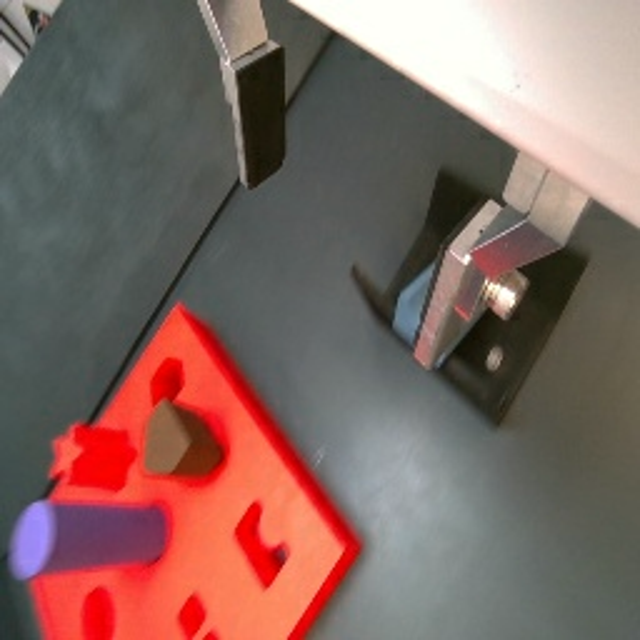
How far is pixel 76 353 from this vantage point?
429mm

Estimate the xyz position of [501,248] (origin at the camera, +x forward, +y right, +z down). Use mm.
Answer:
(99, 48, -14)

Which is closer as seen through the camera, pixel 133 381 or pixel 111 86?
pixel 133 381

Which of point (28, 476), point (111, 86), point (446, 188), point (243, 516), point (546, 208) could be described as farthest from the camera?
point (28, 476)

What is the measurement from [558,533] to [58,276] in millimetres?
483

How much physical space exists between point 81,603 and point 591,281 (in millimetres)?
458

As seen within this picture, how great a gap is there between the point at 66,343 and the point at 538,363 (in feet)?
1.50

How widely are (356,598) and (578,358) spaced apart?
0.21 metres

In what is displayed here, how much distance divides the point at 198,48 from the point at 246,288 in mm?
199

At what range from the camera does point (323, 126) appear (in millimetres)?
427

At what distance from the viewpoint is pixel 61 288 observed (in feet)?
1.36

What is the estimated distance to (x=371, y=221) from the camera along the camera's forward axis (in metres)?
0.38

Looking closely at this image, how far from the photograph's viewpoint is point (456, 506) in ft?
0.95

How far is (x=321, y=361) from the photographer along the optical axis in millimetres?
359

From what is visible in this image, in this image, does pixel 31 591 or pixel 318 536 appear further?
pixel 31 591

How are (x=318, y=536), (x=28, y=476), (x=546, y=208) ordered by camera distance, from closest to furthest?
(x=546, y=208), (x=318, y=536), (x=28, y=476)

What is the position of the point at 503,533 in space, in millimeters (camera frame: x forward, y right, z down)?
(274, 135, 112)

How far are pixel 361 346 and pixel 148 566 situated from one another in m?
0.22

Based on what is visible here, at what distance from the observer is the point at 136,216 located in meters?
0.42

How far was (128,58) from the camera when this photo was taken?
398 millimetres

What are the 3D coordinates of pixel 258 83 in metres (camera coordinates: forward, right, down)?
(0.127, -0.017, -0.058)

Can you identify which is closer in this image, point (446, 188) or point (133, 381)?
point (446, 188)

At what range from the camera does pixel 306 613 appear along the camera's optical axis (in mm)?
269
